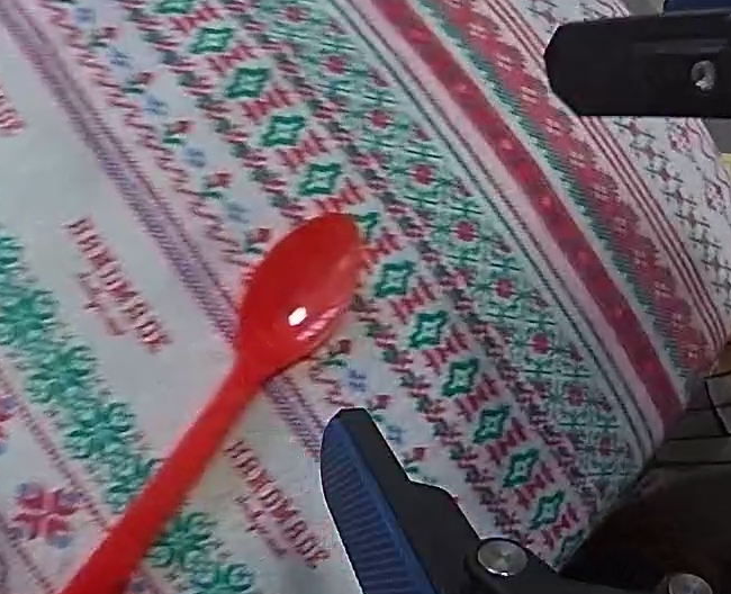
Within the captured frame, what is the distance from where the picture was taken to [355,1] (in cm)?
22.5

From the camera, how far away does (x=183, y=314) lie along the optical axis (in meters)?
0.177

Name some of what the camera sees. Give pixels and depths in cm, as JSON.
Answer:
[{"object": "tabletop", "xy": [497, 117], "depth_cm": 23.8}]

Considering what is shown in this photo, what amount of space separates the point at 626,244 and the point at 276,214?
0.140 meters

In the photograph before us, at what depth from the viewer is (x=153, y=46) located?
19.0 cm

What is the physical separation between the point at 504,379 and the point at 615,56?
0.116 m

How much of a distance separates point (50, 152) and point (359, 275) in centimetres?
9.1

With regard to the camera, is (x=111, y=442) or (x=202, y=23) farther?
(x=202, y=23)

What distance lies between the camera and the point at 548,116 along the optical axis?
0.820ft

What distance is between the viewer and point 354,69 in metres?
0.218

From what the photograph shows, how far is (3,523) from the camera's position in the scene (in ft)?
0.477

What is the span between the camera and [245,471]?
0.574ft

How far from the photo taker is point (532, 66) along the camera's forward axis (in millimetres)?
253

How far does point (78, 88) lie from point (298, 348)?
0.096 metres

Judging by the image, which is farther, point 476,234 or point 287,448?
point 476,234

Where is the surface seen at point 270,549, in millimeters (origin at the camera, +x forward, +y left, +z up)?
(172, 22, -66)

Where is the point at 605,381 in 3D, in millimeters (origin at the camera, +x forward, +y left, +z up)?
(233, -86, -30)

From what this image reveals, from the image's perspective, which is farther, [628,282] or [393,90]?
[628,282]
